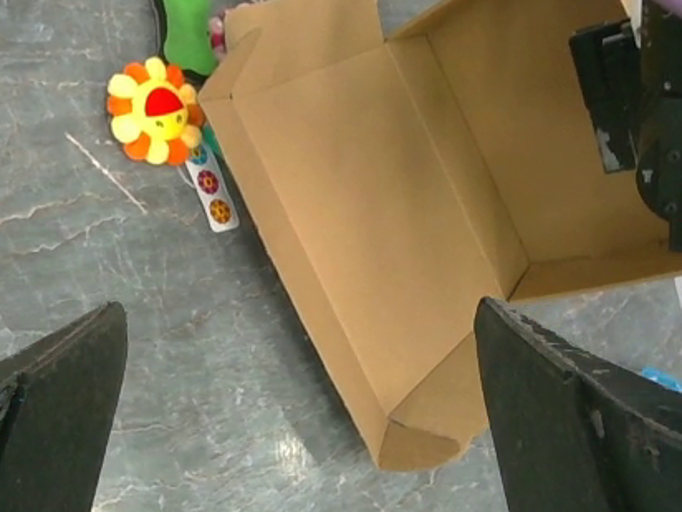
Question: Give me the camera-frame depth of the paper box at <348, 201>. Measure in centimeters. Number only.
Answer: 50.3

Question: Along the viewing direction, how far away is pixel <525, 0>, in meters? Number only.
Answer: 0.509

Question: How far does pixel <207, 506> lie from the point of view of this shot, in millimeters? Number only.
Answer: 373

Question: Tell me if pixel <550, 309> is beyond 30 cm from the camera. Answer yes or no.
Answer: yes

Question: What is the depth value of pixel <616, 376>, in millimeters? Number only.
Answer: 102

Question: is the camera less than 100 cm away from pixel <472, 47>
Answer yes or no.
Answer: yes

